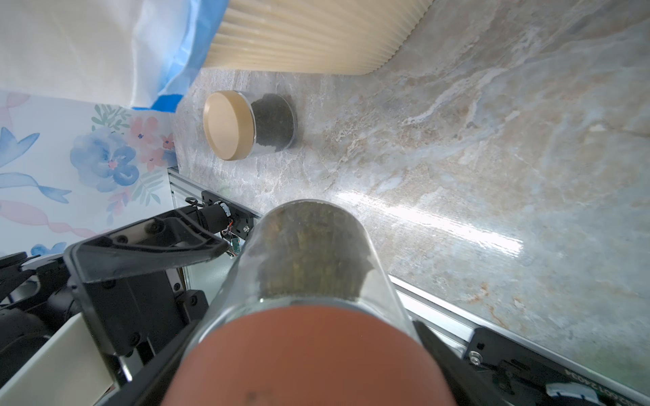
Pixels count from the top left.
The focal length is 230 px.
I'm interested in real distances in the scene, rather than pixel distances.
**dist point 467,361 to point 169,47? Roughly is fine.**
16 inches.

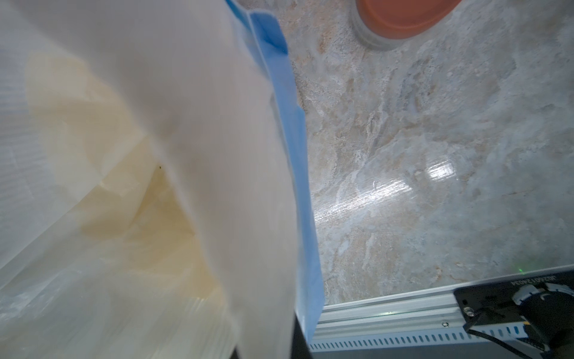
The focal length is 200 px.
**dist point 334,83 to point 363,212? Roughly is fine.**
8 inches.

